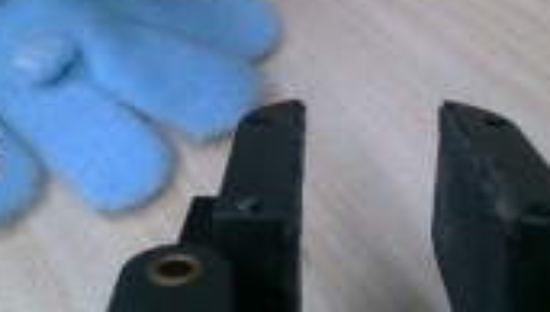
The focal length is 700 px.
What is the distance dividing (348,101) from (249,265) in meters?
0.081

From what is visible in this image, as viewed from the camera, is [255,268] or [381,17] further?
[381,17]

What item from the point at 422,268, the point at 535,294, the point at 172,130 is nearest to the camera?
the point at 535,294

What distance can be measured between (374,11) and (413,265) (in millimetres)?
61

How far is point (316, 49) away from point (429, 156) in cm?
3.6

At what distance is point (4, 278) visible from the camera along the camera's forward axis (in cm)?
14.1

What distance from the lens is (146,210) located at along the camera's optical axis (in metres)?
0.144

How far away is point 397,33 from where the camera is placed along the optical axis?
0.155 metres

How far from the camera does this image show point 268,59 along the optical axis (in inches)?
6.19

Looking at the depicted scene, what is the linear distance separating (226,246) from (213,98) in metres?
0.079

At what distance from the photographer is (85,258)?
0.461 ft

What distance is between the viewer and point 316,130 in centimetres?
14.6

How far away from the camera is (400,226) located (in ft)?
0.439

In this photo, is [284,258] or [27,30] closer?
[284,258]

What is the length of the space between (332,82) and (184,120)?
0.033 metres

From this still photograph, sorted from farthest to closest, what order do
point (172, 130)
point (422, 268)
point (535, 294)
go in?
point (172, 130) → point (422, 268) → point (535, 294)

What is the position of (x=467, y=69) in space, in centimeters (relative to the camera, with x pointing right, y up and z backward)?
(4.2, 1.9, -14.8)

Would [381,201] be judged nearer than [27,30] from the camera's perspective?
Yes

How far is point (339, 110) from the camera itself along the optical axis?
14.8 cm

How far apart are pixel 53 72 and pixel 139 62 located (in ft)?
0.064

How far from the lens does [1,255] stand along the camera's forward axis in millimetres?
143

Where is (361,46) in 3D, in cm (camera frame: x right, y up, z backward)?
(2.0, 2.5, -15.5)

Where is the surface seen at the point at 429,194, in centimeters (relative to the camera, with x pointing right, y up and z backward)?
(3.0, -0.7, -13.6)
